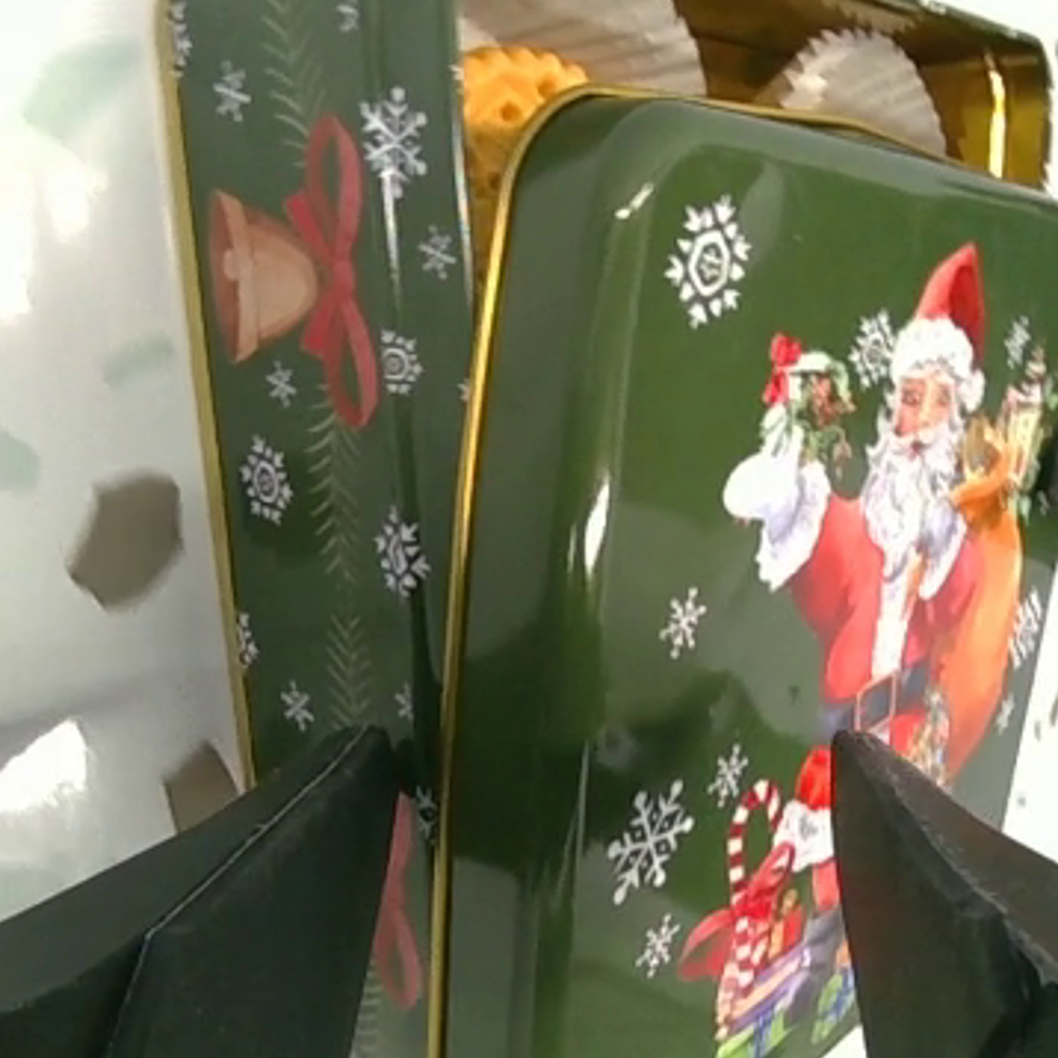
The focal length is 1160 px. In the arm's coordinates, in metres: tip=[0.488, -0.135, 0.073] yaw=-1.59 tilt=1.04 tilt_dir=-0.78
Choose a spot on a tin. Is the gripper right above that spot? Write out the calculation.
Tin: at (781, 356)
Where the gripper would land: (608, 749)
Gap right in the picture ≈ 0.024 m
Gap up in the picture ≈ 0.050 m
Picture right, in the arm's axes = (cos(yaw), sin(yaw)) = (cos(-1.59), sin(-1.59)) = (-0.019, -1.000)
Picture up, in the arm's axes = (-sin(yaw), cos(yaw)) = (1.000, -0.019)
Move = gap right × picture right + gap up × picture up = 0.024 × (-0.019, -1.000) + 0.050 × (1.000, -0.019) = (0.050, -0.025) m
New position = tip + move = (0.488, -0.135) + (0.050, -0.025) = (0.538, -0.160) m
Distance to move = √(0.050² + (-0.025)²) = 0.056 m
Lined up (within 0.02 m)? 0.056 ≥ 0.02, so no
